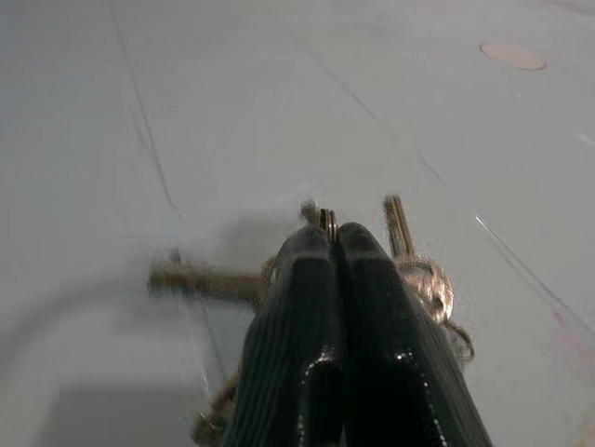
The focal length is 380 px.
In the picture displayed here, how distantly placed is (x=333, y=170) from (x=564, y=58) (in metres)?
0.271

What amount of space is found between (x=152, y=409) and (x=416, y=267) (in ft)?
0.286

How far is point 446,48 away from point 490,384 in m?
0.265

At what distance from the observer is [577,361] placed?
107 millimetres

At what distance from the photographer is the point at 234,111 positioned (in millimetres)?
185

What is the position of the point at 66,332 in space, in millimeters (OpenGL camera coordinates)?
(-60, -30, -99)

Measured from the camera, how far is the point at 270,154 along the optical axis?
16.2cm

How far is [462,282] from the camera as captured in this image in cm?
12.1

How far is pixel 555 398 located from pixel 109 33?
286mm

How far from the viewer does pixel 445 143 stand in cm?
18.5

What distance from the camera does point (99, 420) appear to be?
3.35 inches

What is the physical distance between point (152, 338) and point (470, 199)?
0.130 m

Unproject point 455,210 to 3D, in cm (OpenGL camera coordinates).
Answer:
(6.3, 0.4, -14.7)

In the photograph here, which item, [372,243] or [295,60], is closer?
[372,243]

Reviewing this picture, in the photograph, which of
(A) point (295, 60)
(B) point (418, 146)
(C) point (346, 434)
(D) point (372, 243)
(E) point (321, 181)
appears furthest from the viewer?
(A) point (295, 60)

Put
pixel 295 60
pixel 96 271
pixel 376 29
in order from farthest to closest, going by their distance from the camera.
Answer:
pixel 376 29 > pixel 295 60 > pixel 96 271

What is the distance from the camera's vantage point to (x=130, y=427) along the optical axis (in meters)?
0.084

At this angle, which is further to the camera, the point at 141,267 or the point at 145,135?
the point at 145,135

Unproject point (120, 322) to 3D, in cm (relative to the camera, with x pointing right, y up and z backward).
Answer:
(-4.7, -2.8, -10.2)

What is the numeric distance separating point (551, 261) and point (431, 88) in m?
0.137

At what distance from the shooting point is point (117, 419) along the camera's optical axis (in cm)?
8.5

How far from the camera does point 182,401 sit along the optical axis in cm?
8.9

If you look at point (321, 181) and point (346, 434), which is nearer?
point (346, 434)
